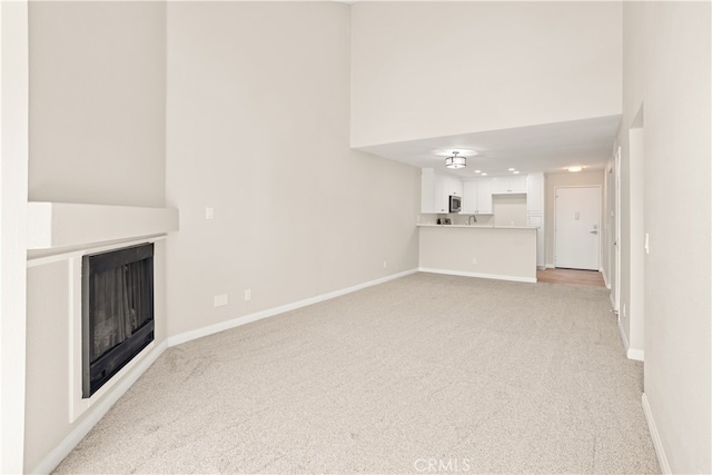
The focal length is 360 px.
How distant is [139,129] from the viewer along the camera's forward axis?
2.81 m

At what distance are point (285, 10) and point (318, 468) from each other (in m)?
4.68

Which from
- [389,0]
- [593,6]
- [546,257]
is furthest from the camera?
[546,257]

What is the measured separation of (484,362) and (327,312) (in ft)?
6.95

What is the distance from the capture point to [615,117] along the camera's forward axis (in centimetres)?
372

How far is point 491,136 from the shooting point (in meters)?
4.69

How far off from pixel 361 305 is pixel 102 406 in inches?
125

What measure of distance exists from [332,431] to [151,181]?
94.4 inches

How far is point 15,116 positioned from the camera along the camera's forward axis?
4.98ft

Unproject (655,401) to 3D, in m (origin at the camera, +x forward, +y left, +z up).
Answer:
(1.89, -1.55, -0.85)

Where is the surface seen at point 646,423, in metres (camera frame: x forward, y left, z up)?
(2.04, -1.63, -1.04)

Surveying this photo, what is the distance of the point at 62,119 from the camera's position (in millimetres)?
1970

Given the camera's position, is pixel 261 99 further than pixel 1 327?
Yes

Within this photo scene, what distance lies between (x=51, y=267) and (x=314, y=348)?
2072 mm

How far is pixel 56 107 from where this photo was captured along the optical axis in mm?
1919

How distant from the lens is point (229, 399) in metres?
2.34

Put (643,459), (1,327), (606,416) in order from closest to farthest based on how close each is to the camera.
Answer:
(1,327) → (643,459) → (606,416)

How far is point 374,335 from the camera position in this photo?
12.0ft

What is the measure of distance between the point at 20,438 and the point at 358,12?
235 inches

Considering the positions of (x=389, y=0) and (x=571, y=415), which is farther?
(x=389, y=0)

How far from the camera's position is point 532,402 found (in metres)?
2.30

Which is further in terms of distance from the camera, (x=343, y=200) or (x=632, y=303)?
(x=343, y=200)

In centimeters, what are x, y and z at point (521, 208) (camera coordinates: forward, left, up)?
(881, -399, 70)
